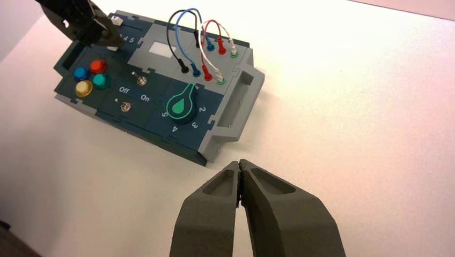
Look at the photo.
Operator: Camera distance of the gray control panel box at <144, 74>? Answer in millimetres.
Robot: About 406 mm.
